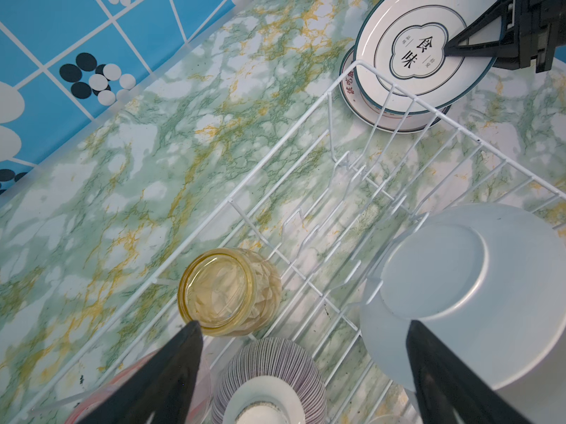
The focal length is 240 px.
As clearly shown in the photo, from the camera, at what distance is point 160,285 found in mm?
320

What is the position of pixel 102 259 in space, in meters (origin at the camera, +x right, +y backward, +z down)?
(-0.231, -0.335, 0.056)

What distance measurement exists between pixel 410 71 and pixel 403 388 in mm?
378

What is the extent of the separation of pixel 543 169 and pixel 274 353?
434 millimetres

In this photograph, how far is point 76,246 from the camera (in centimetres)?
34.2

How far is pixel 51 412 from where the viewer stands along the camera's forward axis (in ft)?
0.98

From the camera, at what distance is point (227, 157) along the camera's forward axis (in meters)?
0.36

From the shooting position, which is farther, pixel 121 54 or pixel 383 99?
pixel 121 54

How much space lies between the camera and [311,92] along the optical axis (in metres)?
0.37

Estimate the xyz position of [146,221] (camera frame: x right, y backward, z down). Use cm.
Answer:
(-18.4, -34.3, 1.0)

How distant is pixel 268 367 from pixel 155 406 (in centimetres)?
17.3

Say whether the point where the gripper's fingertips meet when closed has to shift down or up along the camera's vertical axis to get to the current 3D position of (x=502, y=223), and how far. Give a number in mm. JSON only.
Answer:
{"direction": "up", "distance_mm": 36}

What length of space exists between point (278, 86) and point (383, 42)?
168 millimetres

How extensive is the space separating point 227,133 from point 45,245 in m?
0.28

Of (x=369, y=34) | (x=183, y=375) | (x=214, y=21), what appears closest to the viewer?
(x=183, y=375)

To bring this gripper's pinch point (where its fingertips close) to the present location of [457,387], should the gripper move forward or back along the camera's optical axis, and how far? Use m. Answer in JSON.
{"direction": "back", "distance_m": 0.033}

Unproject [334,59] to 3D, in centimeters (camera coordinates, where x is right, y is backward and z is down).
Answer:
(8.9, -38.7, -24.4)

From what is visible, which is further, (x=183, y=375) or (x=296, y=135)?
(x=296, y=135)

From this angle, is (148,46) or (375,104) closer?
(375,104)

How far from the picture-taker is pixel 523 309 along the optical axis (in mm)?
141

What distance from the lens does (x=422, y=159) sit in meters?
0.33

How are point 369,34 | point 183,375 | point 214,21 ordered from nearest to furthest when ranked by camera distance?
1. point 183,375
2. point 369,34
3. point 214,21

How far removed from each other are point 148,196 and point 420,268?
0.35m

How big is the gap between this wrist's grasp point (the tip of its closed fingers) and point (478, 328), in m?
0.14

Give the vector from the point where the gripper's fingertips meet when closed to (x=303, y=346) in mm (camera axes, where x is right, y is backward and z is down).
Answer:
(18, -192, 102)

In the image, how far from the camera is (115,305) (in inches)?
12.57

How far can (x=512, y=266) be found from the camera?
15.6cm
